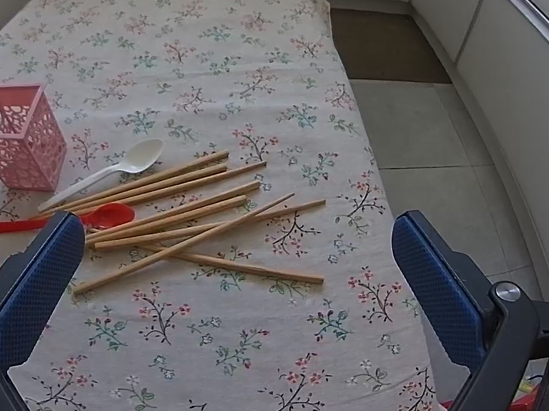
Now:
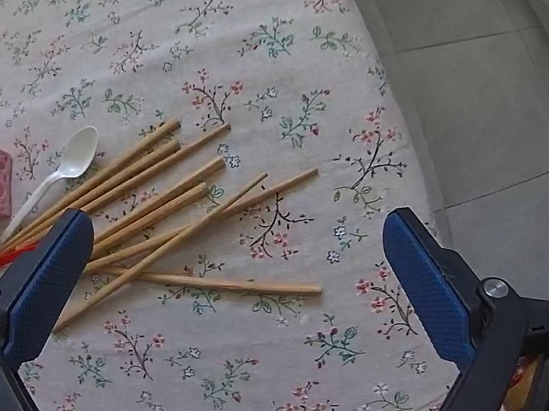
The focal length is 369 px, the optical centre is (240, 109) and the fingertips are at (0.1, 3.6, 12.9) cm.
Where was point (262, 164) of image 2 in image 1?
[287, 191]
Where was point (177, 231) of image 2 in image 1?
[216, 224]
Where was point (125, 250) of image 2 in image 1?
[168, 233]
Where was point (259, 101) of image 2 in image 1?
[288, 152]
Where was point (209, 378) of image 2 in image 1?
[224, 346]
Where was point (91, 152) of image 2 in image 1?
[153, 158]
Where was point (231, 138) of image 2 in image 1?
[265, 171]
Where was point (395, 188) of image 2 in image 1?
[377, 220]
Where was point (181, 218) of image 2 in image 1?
[221, 217]
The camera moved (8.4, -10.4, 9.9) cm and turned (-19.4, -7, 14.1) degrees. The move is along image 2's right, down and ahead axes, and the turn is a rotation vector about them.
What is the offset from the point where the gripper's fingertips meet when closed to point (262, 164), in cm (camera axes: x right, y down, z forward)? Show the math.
Same point in image 1: (287, 191)
Lens distortion: small
Corrected for the turn = (287, 191) rotated by (19.4, 7, -14.1) degrees = (336, 46)
Parallax in y = 46 - 164 = -118 px
Pixels from centre = 46 - 109 = -63 px
Depth = (focal length * move down - pixels from centre * move ahead) / parallax = (369 * (-10.4) - (-63) * 9.9) / (-118) = (-3837.6 - (-623.7)) / (-118) = -3213.9 / (-118) = 27.2 cm
Right of the camera = (x - centre x) * depth / focal length = (262 - 240) * 27.2 / 369 = 1.6 cm
Down from the camera = (y - centre y) * depth / focal length = (164 - 109) * 27.2 / 369 = 4.1 cm
Offset = (right, down, depth) - fingertips = (1.6, 4.1, 27.2) - (0.1, 3.6, 12.9) = (1.5, 0.5, 14.3) cm
If I closed now, would that point be between the fingertips? no
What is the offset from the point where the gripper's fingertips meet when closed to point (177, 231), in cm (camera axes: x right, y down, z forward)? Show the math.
Same point in image 1: (216, 224)
Lens distortion: small
Corrected for the turn = (216, 224) rotated by (19.4, 7, -14.1) degrees = (274, 94)
Parallax in y = 94 - 231 = -137 px
Pixels from centre = 94 - 109 = -15 px
Depth = (focal length * move down - pixels from centre * move ahead) / parallax = (369 * (-10.4) - (-15) * 9.9) / (-137) = (-3837.6 - (-148.5)) / (-137) = -3689.1 / (-137) = 26.9 cm
Right of the camera ≈ -4.8 cm
Down from the camera ≈ 9.4 cm
Offset = (right, down, depth) - fingertips = (-4.8, 9.4, 26.9) - (0.1, 3.6, 12.9) = (-4.9, 5.8, 14.0) cm
If I closed now, would that point be between the fingertips? no
